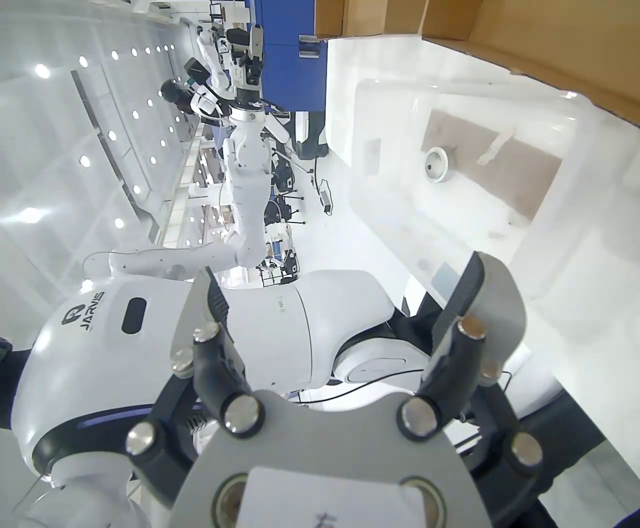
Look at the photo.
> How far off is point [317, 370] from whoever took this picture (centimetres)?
45.2 centimetres or so.
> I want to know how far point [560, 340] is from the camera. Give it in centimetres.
It's roughly 23.7 centimetres from the lens.
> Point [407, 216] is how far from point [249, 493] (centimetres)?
My estimate is 43.2 centimetres.
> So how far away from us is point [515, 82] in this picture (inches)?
Looks like 9.1 inches.
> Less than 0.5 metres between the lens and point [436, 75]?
yes
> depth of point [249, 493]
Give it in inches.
I'd estimate 1.7 inches.
